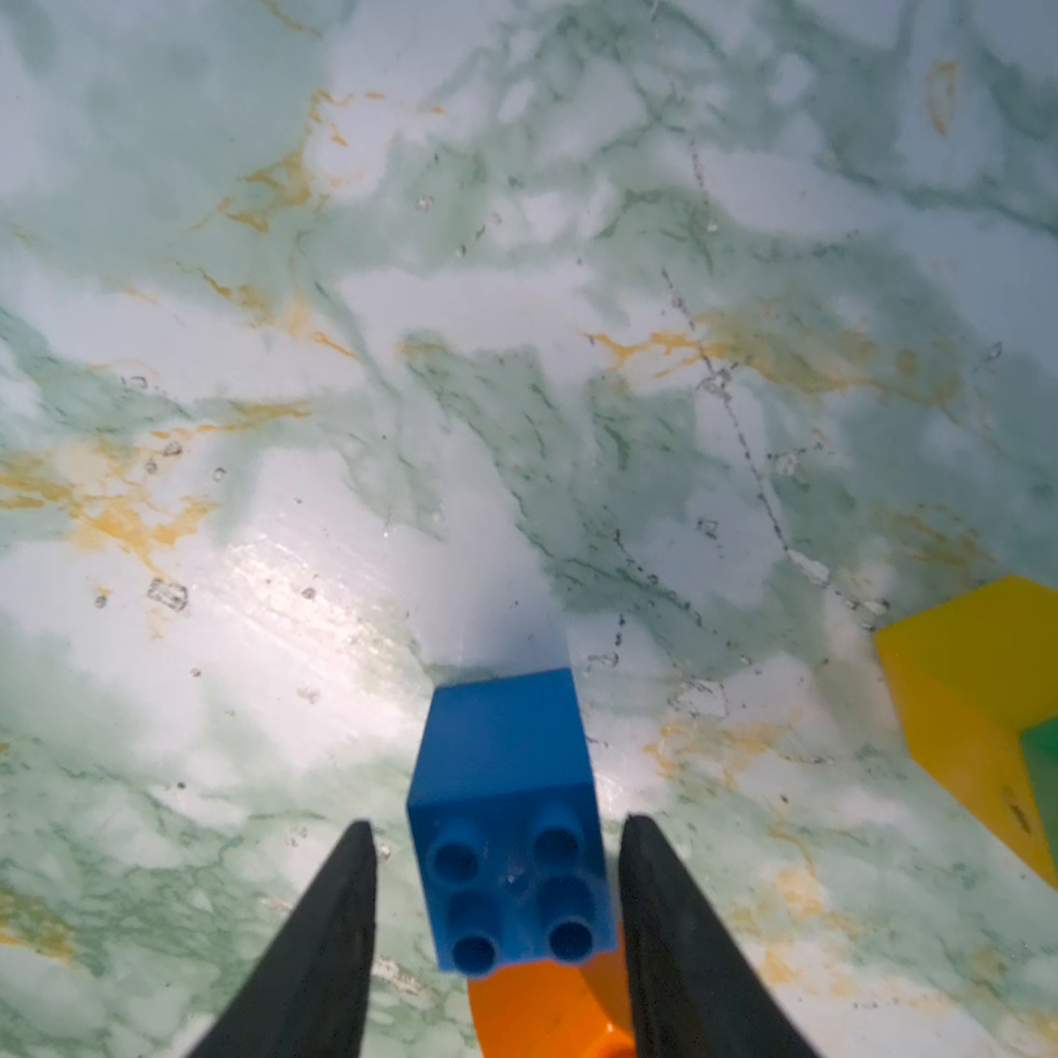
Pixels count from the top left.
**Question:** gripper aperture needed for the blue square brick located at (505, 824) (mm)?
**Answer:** 31 millimeters.

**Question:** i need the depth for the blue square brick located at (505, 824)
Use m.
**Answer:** 0.096 meters.

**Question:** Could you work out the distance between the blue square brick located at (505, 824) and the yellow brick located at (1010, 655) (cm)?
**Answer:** 9.8 centimeters.

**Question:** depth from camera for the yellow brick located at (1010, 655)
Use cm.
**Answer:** 11.0 centimeters.

